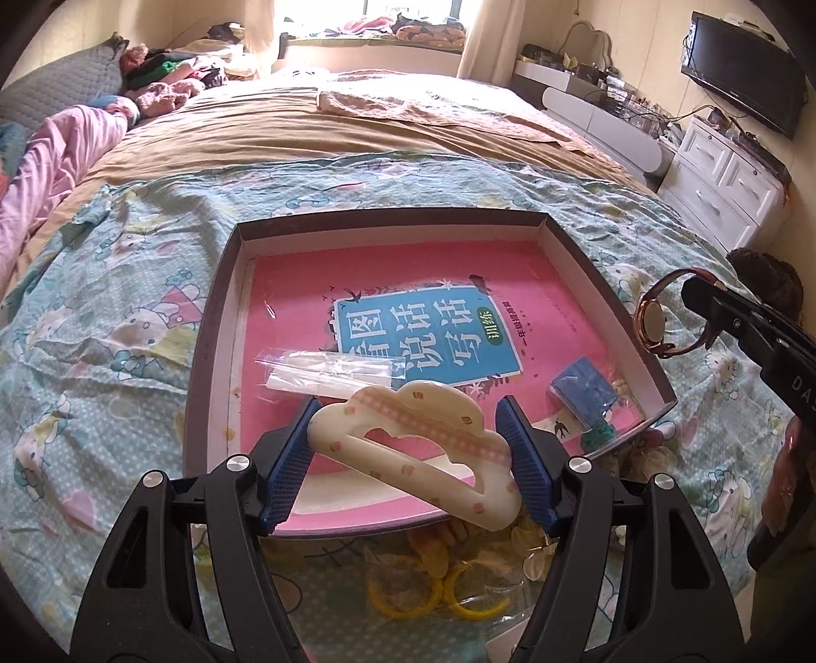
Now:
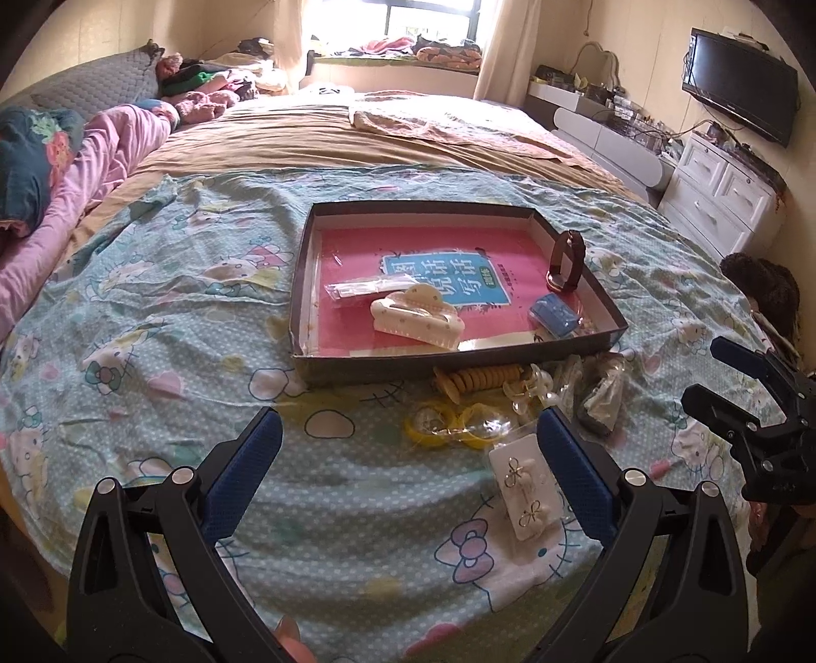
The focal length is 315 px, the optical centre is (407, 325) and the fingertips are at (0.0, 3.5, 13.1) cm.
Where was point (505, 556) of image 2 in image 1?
out of view
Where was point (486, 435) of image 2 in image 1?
[484, 608]
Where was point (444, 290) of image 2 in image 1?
[426, 360]
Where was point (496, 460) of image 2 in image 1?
[496, 647]
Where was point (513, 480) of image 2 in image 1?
out of view
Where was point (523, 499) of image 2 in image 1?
out of view
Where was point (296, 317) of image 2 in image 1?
[199, 425]
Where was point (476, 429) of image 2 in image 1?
[470, 602]
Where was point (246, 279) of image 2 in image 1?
[151, 348]
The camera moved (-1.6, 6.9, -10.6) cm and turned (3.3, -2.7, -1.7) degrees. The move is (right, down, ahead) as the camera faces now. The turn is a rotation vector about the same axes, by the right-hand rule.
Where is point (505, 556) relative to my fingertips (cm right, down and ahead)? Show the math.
Match in image 1: out of view, so can't triangulate
Depth by eye ~ 14.8 cm
Right of the camera ~ 6.0 cm
Down from the camera ~ 14.2 cm
From the fingertips = (right, down, depth) - fingertips = (6.0, 14.2, 14.8) - (0.0, 3.5, 13.1) = (6.0, 10.7, 1.7) cm
Would the fingertips close on that exact spot? no
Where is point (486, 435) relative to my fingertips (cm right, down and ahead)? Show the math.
Match in image 1: (484, 608)
Lens distortion: too large to triangulate
Depth by eye ~ 20.0 cm
Right of the camera ~ 5.4 cm
Down from the camera ~ 7.5 cm
From the fingertips = (right, down, depth) - fingertips = (5.4, 7.5, 20.0) - (0.0, 3.5, 13.1) = (5.4, 4.0, 6.9) cm
Would the fingertips close on that exact spot? no
